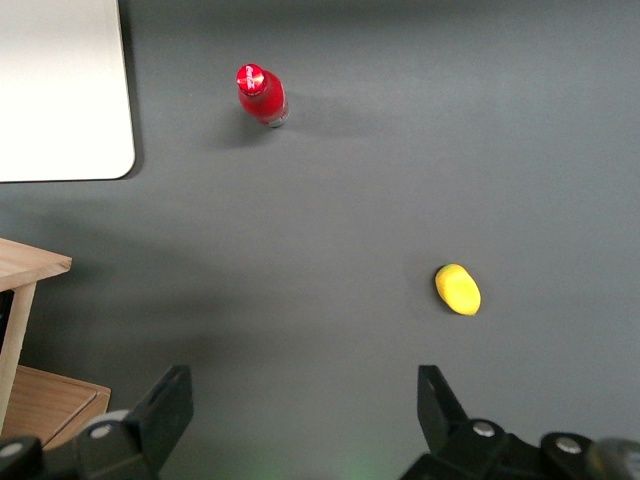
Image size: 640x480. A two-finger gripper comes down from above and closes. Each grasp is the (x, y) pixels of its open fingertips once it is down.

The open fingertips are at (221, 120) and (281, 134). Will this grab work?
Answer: No

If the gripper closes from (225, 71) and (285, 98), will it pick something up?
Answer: Yes

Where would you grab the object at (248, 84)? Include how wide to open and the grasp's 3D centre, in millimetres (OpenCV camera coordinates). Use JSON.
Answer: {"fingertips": [[251, 120], [269, 55]], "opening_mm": 67, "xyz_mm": [-66, -156, 394]}

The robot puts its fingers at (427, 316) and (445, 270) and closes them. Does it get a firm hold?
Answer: No

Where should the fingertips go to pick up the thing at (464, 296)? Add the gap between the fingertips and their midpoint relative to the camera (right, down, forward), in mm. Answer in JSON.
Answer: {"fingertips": [[436, 302], [474, 273]], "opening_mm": 72, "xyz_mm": [200, 73, 589]}

